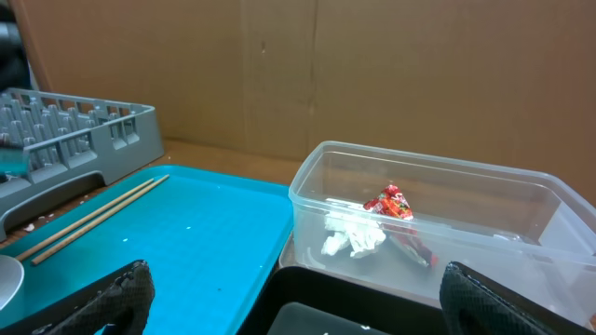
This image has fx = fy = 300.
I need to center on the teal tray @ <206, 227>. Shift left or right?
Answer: left
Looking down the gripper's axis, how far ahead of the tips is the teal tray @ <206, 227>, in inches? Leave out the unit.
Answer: 10.8
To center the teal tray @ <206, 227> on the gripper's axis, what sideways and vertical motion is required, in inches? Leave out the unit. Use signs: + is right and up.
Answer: -4.9, -7.1
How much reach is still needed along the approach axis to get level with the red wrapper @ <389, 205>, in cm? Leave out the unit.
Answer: 28.9
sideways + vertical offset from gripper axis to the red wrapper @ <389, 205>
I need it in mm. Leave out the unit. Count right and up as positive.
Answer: +129, -153
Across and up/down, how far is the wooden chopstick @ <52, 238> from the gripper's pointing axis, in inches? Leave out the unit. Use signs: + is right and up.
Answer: -12.1, -6.6
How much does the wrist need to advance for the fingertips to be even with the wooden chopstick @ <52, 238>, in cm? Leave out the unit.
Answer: 23.1
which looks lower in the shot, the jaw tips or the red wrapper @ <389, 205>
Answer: the jaw tips
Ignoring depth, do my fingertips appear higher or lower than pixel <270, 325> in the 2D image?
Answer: higher
